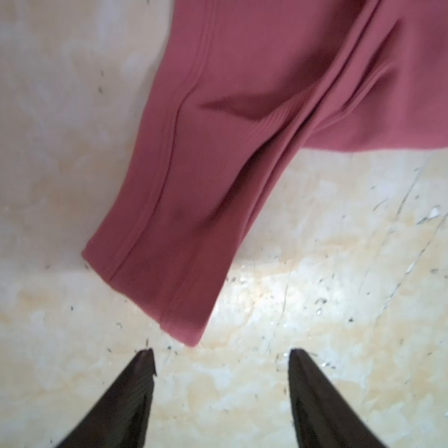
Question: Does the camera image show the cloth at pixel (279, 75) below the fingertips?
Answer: no

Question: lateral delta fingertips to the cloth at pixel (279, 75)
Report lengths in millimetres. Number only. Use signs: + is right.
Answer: 32

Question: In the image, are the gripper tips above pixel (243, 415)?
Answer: yes

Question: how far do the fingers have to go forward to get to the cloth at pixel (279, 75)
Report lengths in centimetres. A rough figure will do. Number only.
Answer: 8

